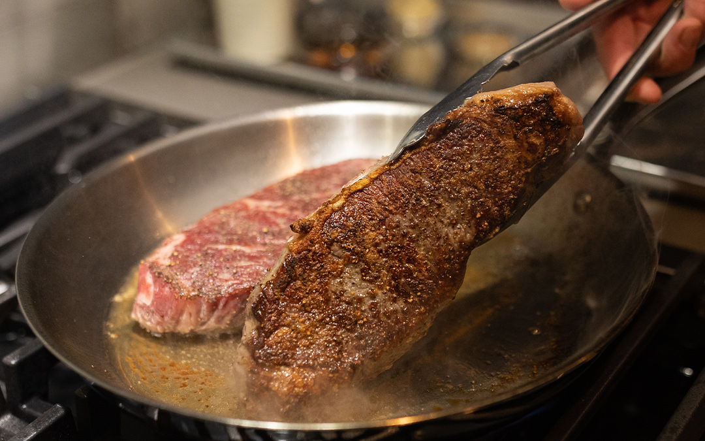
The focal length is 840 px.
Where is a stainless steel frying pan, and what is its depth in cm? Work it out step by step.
Position in the image: (466, 343)
Endpoints: (22, 259), (643, 289)
Span in the image = sqrt((643 - 22)**2 + (289 - 259)**2) = 622 px
True span ~ 32.5 cm
Depth = focal length * true span / span in the image = 840 * 32.5 / 622 = 43.9 cm
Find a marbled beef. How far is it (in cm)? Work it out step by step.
Position in the image: (229, 255)
Endpoints: (142, 325), (371, 159)
Span in the image = sqrt((371 - 142)**2 + (325 - 159)**2) = 283 px
True span ~ 14.5 cm
Depth = focal length * true span / span in the image = 840 * 14.5 / 283 = 43.0 cm
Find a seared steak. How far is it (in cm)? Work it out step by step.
Position in the image: (399, 244)
Endpoints: (249, 387), (560, 91)
Span in the image = sqrt((560 - 249)**2 + (387 - 91)**2) = 429 px
True span ~ 19.2 cm
Depth = focal length * true span / span in the image = 840 * 19.2 / 429 = 37.6 cm
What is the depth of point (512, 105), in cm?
37.8
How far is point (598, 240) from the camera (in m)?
0.456
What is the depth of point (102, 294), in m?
0.441
